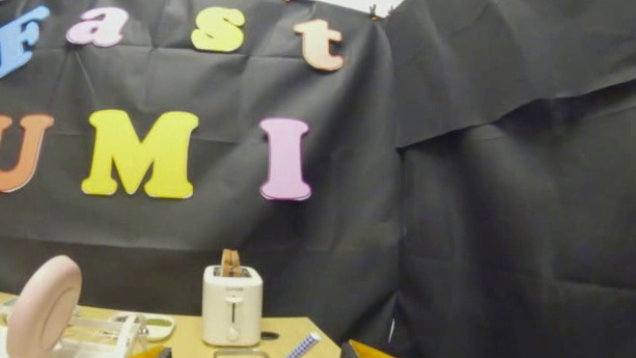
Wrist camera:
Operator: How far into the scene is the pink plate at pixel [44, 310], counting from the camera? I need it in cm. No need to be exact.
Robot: It's 27cm away.
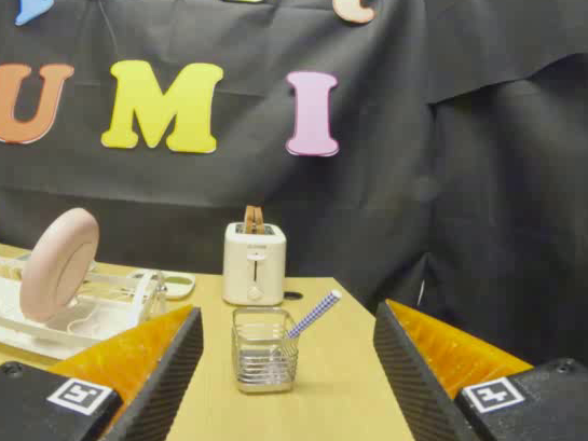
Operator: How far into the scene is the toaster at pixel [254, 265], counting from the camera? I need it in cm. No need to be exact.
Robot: It's 66cm away.
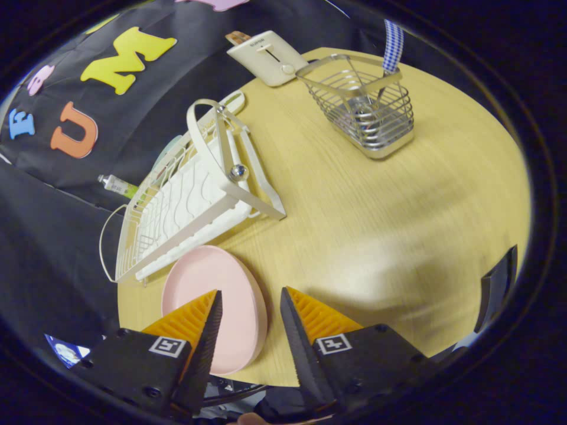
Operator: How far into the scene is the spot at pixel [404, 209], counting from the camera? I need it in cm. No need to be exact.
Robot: It's 14cm away.
